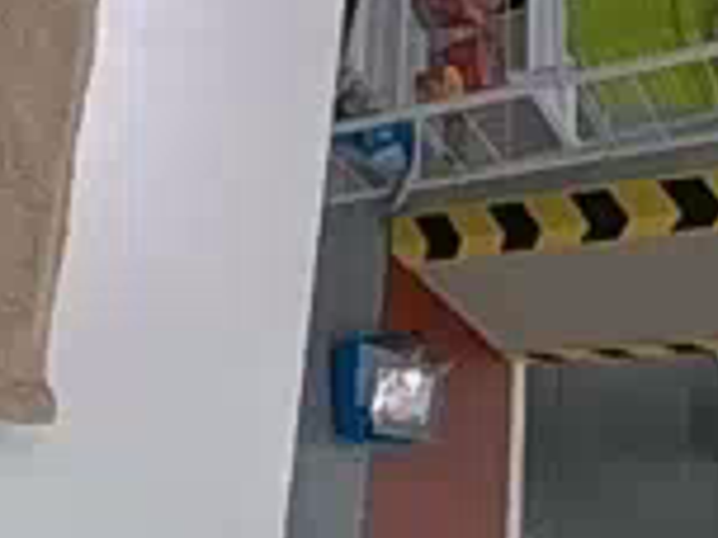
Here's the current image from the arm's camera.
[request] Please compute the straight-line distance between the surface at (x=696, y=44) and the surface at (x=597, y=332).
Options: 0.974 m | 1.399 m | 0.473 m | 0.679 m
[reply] 1.399 m
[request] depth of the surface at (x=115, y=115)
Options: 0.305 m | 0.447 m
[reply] 0.447 m
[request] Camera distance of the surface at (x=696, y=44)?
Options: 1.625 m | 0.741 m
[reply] 1.625 m
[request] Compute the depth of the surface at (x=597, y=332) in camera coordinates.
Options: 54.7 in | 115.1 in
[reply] 115.1 in
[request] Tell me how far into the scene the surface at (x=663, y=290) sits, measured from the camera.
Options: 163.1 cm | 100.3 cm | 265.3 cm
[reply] 265.3 cm
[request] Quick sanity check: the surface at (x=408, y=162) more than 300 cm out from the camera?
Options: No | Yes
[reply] No
